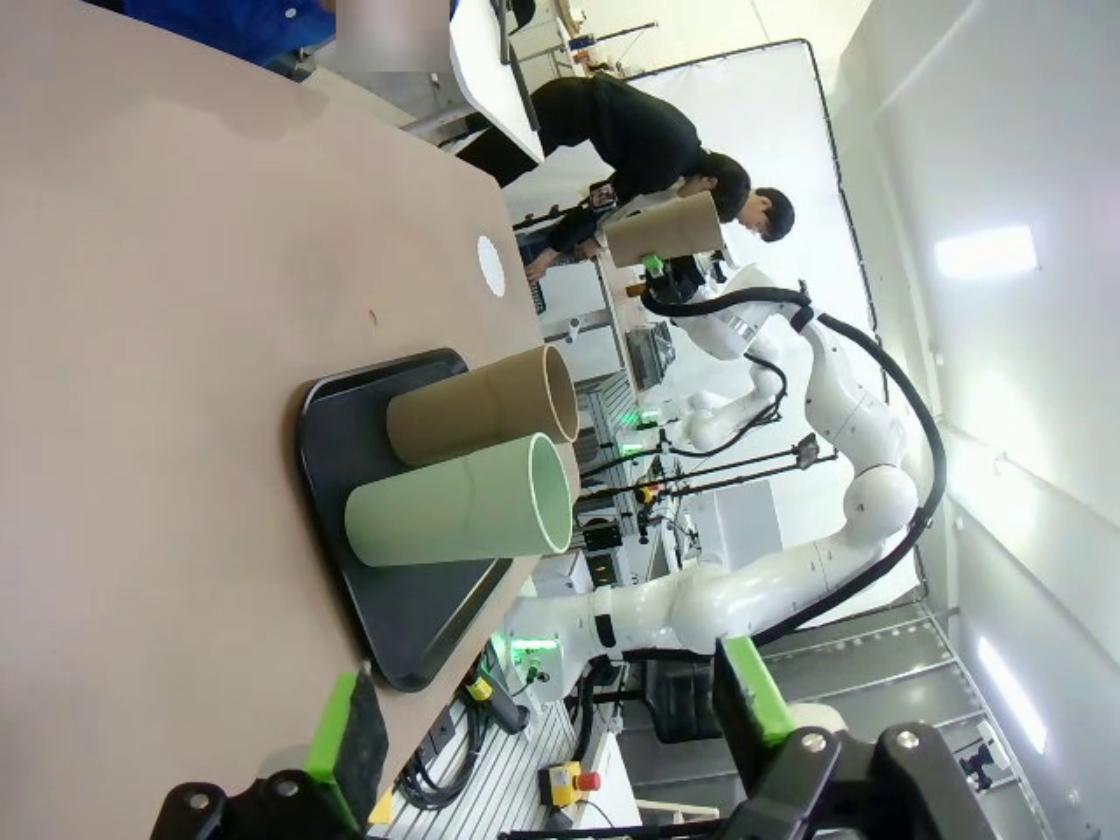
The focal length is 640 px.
Is the width of the mint cup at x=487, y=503 over 3 centimeters?
Yep.

Considering the location of the black tray at x=413, y=611, what displacement along the camera's left/right, up/down and forward/back would the mint cup at x=487, y=503 need to reach it? Report lengths in centimetres.
7.7 left, 10.9 down and 12.1 forward

